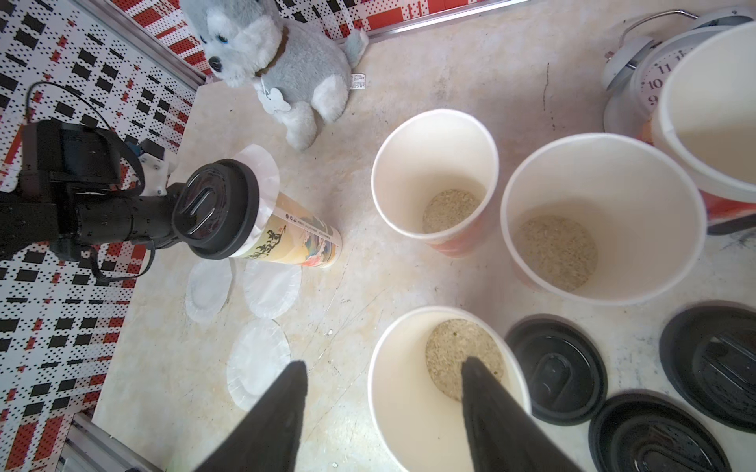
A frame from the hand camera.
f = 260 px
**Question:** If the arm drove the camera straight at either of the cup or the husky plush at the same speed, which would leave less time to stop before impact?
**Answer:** the cup

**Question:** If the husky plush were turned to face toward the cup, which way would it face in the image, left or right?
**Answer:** right

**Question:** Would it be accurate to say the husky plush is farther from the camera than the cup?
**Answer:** yes

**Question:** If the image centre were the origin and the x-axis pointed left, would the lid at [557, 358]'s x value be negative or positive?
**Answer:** negative

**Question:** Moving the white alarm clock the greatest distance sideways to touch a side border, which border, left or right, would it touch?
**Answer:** left

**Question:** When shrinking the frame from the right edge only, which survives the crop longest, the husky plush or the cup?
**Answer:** the husky plush

